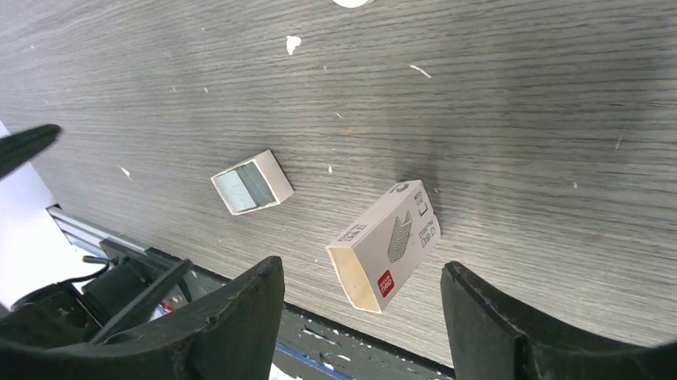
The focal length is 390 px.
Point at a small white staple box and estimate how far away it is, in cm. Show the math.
Pixel: (378, 251)
Opposite edges: (361, 215), (412, 271)
Apparent size = √((412 − 361)² + (271 − 215)²) = 76 px
Physical size ≈ 3.2 cm
Depth = focal length × physical size / apparent size = 390 × 3.2 / 76 = 16.4 cm
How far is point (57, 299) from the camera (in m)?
0.403
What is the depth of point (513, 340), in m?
0.075
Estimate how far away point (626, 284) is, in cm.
14.5
